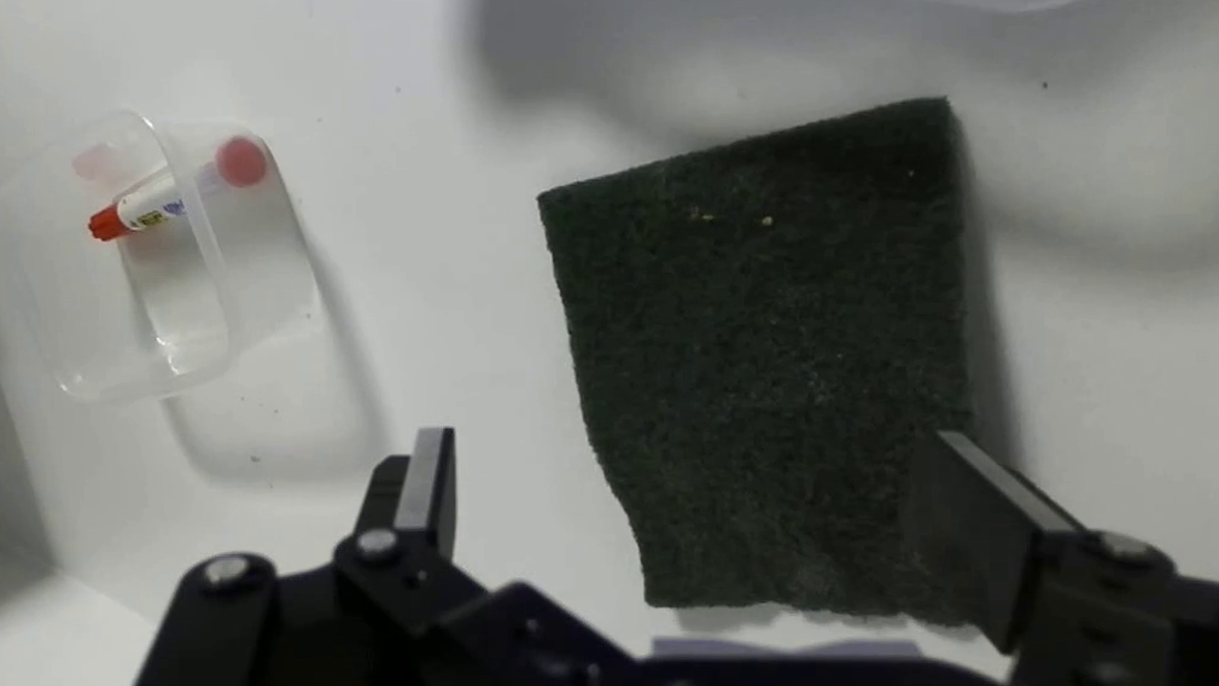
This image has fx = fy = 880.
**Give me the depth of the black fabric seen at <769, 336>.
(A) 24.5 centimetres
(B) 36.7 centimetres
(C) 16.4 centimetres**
A

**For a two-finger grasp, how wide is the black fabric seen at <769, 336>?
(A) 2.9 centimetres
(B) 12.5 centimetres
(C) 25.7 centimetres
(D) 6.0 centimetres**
B

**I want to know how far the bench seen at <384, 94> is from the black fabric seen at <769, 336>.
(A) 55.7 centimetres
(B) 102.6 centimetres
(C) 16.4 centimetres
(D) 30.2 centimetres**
C

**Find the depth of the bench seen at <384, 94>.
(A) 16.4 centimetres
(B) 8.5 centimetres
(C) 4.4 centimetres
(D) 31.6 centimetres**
D

